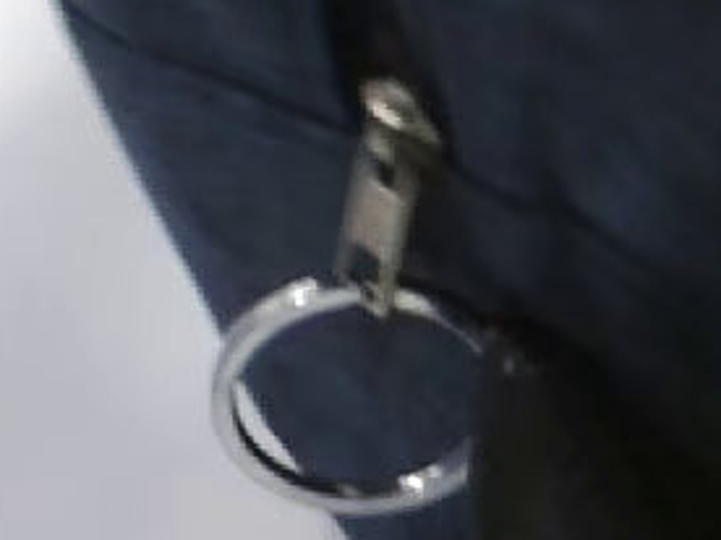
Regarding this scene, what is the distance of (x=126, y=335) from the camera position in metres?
0.232

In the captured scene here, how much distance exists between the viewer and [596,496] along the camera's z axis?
3.71 inches

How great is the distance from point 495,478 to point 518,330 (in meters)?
0.013

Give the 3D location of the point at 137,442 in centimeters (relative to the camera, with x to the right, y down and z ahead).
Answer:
(-3.7, 2.9, 21.6)

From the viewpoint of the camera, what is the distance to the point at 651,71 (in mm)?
85

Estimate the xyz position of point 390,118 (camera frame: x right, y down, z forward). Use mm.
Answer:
(3, -13, 107)

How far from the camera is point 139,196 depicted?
0.836 feet

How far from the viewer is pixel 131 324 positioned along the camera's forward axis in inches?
9.20

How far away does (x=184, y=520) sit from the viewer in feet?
0.673

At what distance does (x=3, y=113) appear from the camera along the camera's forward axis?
27.9cm

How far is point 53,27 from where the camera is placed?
29.7 centimetres

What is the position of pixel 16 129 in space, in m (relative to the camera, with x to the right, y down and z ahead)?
(-0.075, -0.031, 0.275)

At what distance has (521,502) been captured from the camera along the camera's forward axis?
11.0 cm
